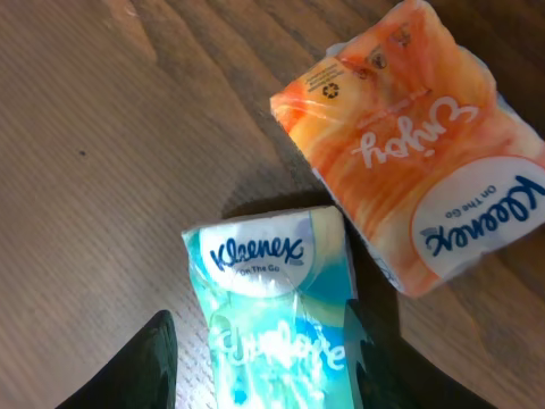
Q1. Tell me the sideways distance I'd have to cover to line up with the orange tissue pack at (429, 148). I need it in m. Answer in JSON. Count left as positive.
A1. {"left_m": -0.048}

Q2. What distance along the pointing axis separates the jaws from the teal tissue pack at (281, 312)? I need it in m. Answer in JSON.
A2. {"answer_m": 0.017}

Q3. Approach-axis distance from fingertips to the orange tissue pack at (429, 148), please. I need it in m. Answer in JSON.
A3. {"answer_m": 0.024}

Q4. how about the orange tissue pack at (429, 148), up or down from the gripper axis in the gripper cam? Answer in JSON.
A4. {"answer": "up"}

